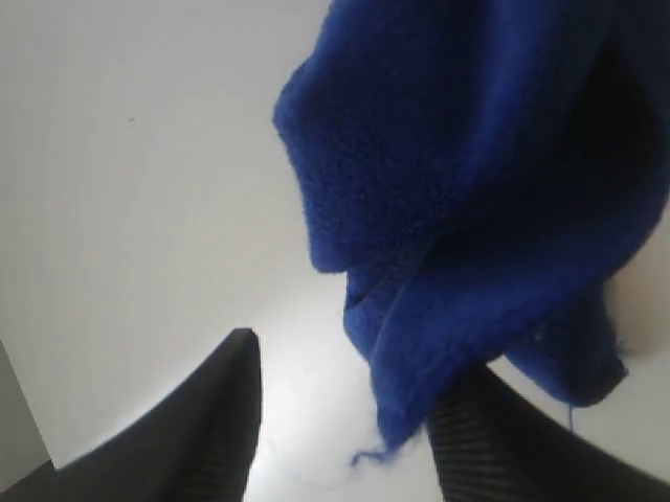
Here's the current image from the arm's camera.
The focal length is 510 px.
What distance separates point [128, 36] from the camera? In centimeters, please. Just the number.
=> 26.6
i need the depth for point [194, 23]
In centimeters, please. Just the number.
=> 23.1
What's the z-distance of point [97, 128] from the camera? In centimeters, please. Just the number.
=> 31.5
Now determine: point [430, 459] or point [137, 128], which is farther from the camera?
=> point [137, 128]
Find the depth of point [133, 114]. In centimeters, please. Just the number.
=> 28.6
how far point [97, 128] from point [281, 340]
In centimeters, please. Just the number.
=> 17.3
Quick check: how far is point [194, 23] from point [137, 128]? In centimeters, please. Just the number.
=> 8.1
